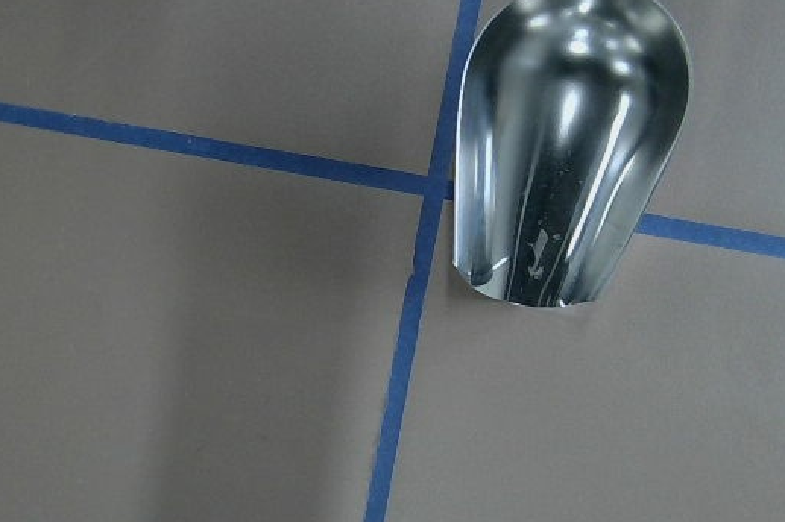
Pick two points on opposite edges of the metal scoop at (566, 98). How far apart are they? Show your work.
Physical span ~ 9.7 cm
Endpoints: (460, 83), (684, 115)
Span in pixels = sqrt((684 - 460)**2 + (115 - 83)**2) = 226 px
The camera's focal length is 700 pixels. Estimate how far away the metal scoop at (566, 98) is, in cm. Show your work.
Depth = focal length * physical span / span in pixels = 700 * 9.7 / 226 = 30.0 cm
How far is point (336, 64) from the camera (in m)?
0.351
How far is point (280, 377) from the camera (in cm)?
35.3
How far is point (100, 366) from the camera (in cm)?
35.9
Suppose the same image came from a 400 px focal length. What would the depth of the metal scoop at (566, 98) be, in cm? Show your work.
Depth = focal length * physical span / span in pixels = 400 * 9.7 / 226 = 17.2 cm
